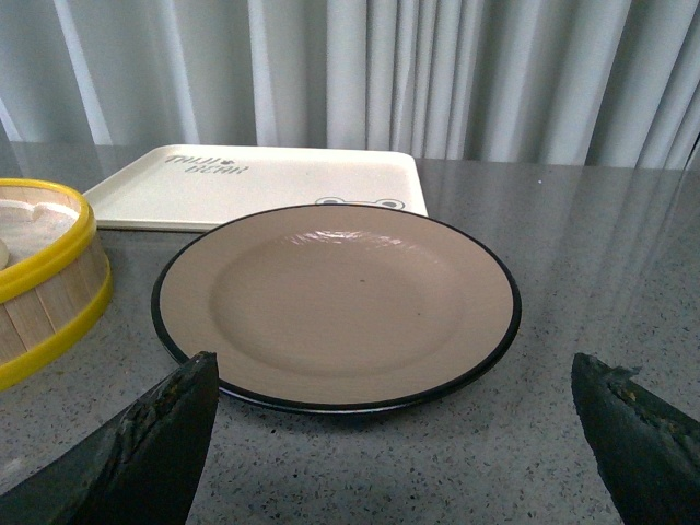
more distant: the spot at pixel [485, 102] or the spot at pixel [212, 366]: The spot at pixel [485, 102].
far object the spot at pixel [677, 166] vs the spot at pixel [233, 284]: The spot at pixel [677, 166].
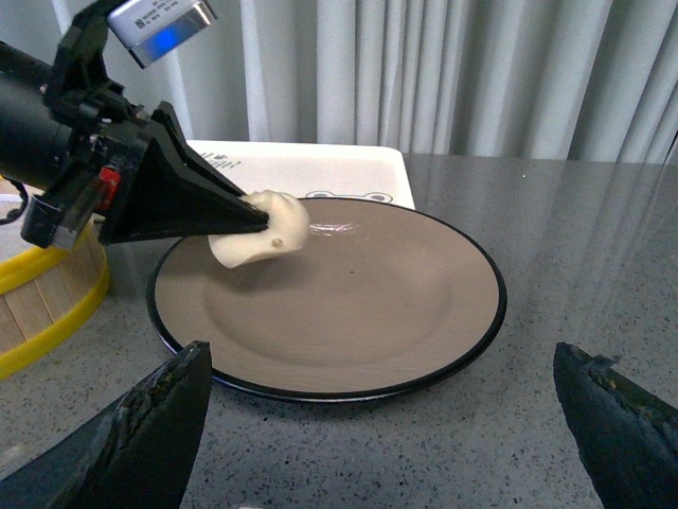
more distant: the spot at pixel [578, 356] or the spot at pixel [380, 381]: The spot at pixel [380, 381].
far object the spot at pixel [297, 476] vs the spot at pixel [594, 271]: The spot at pixel [594, 271].
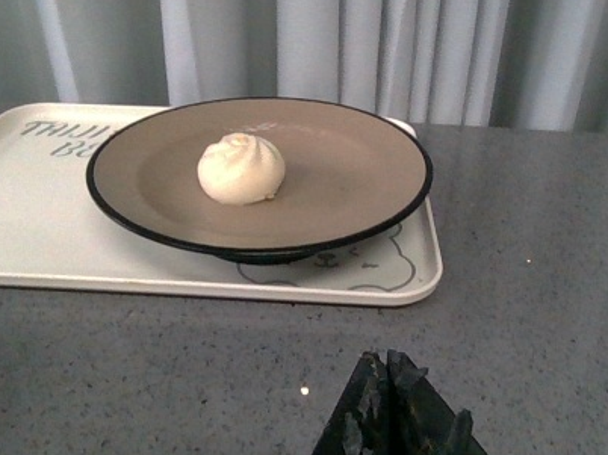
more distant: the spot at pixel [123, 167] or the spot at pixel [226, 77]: The spot at pixel [226, 77].
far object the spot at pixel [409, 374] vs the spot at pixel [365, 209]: The spot at pixel [365, 209].
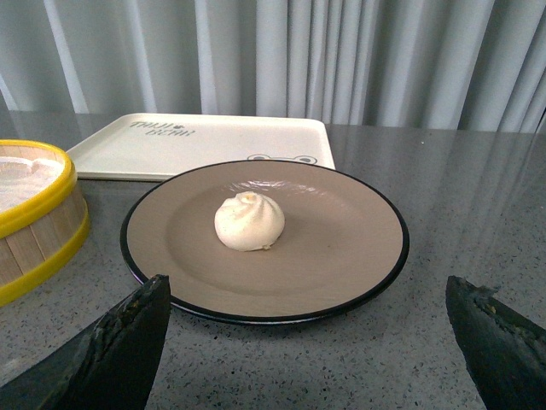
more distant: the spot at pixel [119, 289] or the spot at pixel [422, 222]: The spot at pixel [422, 222].
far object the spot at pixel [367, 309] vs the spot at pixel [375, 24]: The spot at pixel [375, 24].
